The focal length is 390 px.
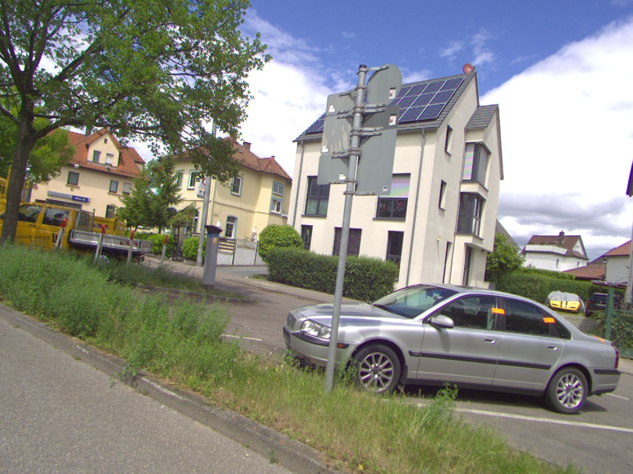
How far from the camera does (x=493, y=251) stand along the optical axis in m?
24.8

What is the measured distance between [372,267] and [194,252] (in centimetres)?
1160

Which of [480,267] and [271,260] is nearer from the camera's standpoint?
[271,260]

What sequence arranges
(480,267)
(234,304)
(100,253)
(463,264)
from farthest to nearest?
(480,267) > (463,264) > (100,253) > (234,304)

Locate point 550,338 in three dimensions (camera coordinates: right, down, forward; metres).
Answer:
(3.08, 1.29, 5.08)

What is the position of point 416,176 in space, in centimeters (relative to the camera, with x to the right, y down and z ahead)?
(485, -282, 1885)

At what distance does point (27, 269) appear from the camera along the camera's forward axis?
581 cm

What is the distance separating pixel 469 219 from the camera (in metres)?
21.4

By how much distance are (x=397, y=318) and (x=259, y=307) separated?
702 cm

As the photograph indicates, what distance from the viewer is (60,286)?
5393 mm

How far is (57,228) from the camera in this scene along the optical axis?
13.2 meters

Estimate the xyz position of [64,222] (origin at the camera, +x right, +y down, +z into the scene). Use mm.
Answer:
(-7646, -429, 11942)

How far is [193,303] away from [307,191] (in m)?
14.1

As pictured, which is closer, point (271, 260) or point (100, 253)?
point (100, 253)

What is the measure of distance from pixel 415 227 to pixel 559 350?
1361 cm

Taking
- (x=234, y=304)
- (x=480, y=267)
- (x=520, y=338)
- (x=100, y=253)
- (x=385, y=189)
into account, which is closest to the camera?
(x=385, y=189)

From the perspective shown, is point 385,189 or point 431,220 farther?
point 431,220

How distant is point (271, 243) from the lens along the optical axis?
65.9 feet

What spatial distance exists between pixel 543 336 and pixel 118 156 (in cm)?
5084

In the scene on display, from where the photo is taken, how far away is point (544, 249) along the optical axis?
6284 cm

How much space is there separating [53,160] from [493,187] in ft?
104

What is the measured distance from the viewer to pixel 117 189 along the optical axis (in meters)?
46.8

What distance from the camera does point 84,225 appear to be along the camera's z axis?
1404cm
